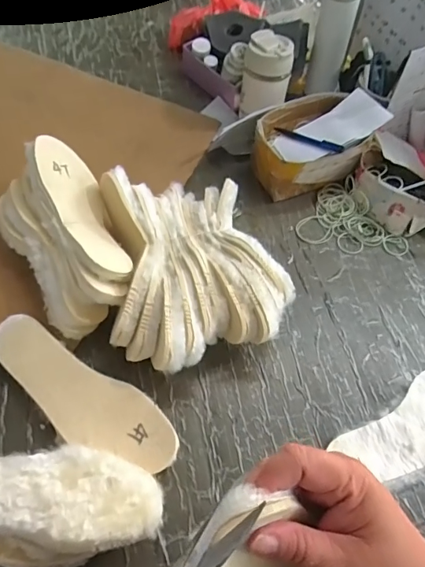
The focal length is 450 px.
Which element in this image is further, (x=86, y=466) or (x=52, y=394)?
(x=52, y=394)

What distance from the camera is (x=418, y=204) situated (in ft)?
2.278

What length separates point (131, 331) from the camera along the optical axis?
1.753 ft

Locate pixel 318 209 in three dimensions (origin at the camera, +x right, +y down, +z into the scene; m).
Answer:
(0.178, -0.124, 0.755)

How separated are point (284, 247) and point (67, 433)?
16.15 inches

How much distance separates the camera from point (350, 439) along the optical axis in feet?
1.727

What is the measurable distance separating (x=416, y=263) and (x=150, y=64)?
25.91 inches

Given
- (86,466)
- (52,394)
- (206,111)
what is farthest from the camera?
(206,111)

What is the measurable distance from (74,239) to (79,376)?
0.554ft

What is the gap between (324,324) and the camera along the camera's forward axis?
637 mm

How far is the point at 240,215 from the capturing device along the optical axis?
73.7 cm

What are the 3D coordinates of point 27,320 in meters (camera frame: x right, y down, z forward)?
(-0.233, 0.046, 0.568)

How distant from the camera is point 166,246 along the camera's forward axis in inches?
23.64

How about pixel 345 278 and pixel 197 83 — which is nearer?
pixel 345 278

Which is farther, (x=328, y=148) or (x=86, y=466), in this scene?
(x=328, y=148)

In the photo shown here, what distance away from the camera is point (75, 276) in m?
0.556

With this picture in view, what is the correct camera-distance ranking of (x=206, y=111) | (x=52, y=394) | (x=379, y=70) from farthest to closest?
1. (x=206, y=111)
2. (x=379, y=70)
3. (x=52, y=394)

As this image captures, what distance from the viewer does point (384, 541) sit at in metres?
0.238

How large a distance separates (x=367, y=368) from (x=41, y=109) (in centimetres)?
71.5

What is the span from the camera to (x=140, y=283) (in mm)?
548

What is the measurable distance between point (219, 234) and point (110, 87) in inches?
17.71

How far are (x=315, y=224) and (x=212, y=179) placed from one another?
195mm

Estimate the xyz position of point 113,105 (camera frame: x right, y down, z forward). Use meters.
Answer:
(-0.187, -0.338, 0.852)
